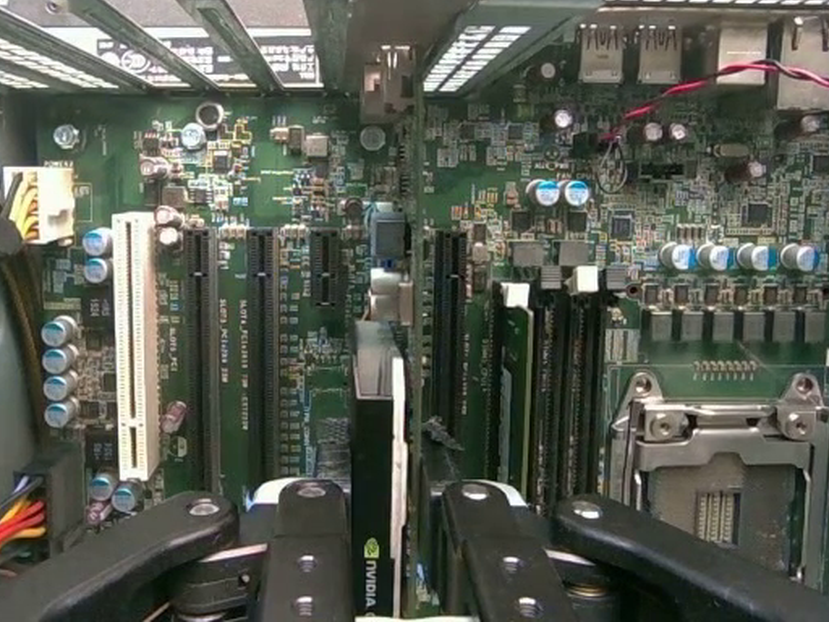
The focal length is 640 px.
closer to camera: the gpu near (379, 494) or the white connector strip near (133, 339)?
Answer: The gpu is the nearer one.
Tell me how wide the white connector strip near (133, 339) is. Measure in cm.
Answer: 1.3 cm, roughly.
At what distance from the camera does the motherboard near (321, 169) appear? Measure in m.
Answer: Looks like 0.210 m.
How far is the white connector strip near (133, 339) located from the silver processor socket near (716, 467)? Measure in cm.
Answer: roughly 20.0 cm
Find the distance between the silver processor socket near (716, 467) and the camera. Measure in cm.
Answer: I'd say 21.6 cm.
